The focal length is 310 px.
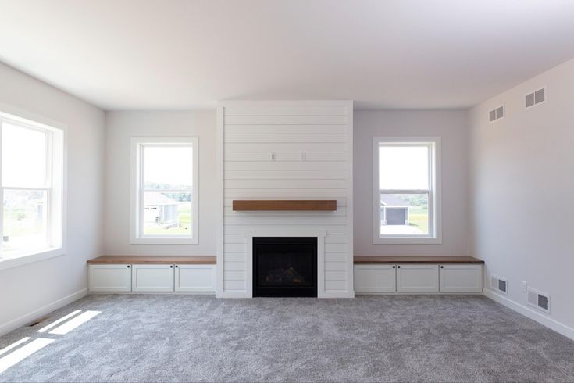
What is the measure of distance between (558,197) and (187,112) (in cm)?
475

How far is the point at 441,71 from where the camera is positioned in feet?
10.5

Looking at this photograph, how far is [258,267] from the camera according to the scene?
14.0 feet

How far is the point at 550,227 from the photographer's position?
3.21 m

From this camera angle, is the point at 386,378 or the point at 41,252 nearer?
the point at 386,378

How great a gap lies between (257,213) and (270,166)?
0.68 m

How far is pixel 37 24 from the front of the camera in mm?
2324

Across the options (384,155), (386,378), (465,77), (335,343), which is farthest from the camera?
(384,155)

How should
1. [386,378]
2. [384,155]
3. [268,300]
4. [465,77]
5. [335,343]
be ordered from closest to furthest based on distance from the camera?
[386,378]
[335,343]
[465,77]
[268,300]
[384,155]

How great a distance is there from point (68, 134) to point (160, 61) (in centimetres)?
190

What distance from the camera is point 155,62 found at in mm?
2990

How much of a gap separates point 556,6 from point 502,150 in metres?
2.17

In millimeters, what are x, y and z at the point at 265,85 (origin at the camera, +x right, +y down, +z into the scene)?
(-247, -1240, 3641)

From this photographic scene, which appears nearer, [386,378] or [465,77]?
[386,378]

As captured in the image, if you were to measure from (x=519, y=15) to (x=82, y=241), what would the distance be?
207 inches

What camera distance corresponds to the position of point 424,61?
2963 mm

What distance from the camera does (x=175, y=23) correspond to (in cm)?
229

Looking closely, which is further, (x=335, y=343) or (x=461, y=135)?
(x=461, y=135)

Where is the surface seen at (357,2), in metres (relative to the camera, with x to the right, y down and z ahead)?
(0.46, -1.24, 2.04)

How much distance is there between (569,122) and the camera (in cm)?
300

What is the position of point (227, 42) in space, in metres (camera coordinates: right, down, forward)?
(-0.50, -1.24, 2.60)

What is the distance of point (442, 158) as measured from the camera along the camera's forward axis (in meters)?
4.70

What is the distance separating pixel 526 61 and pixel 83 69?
438 centimetres
